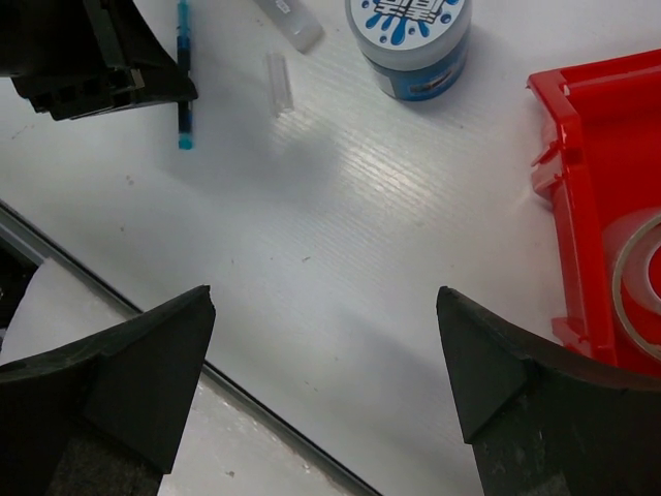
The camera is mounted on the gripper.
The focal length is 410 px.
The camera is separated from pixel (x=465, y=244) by 26.0 cm.
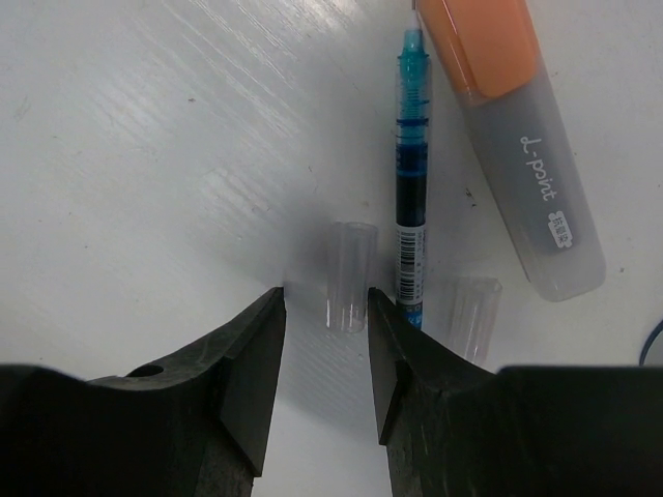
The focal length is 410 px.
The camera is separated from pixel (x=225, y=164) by 13.3 cm.
